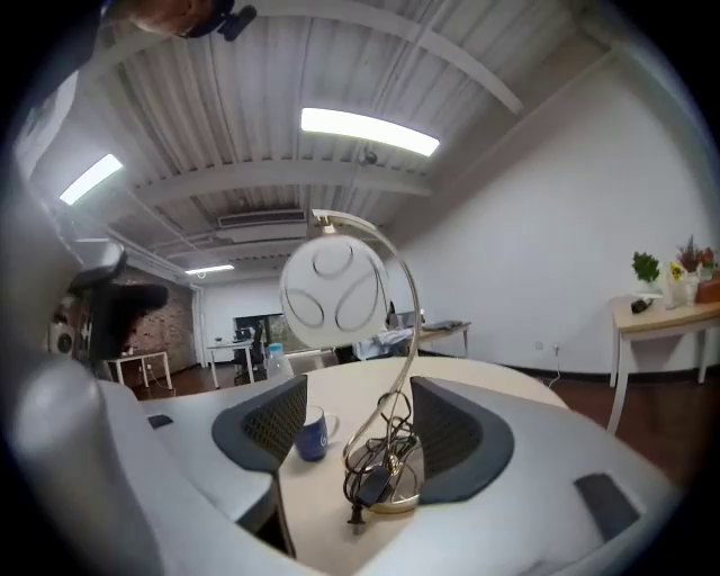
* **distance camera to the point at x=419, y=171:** 2.3 metres.
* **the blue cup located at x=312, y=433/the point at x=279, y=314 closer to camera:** The blue cup located at x=312, y=433.
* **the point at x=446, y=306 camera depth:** 2.7 metres.
